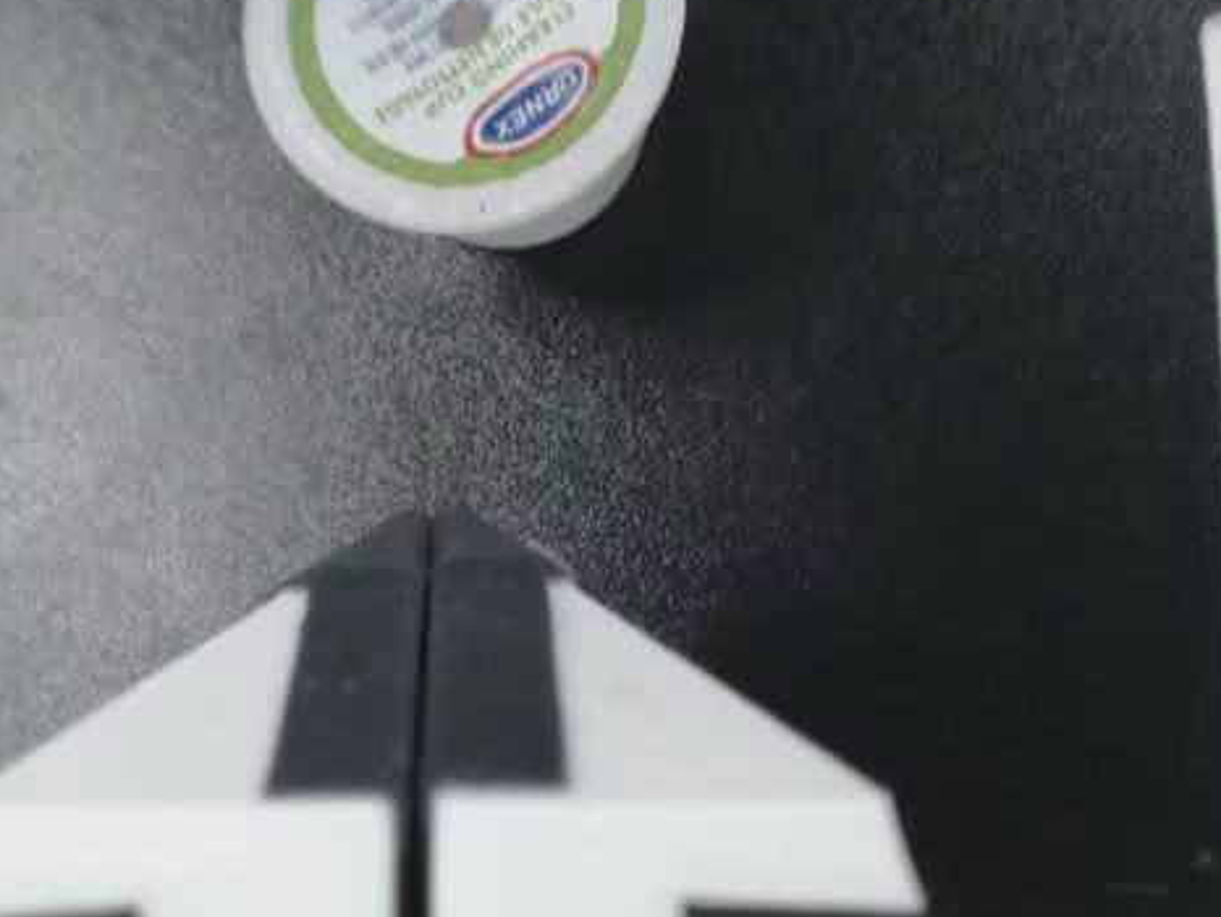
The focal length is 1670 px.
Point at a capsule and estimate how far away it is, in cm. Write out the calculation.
Location: (465, 53)
Edges: (250, 83), (669, 83)
Size in pixels = 669 - 250 = 419 px
Physical size: about 5.0 cm
Distance = focal length * physical size / size in pixels = 1670 * 5.0 / 419 = 19.9 cm
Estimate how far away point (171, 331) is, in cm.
23.3
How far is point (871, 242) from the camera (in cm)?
21.6
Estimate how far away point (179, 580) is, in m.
0.23
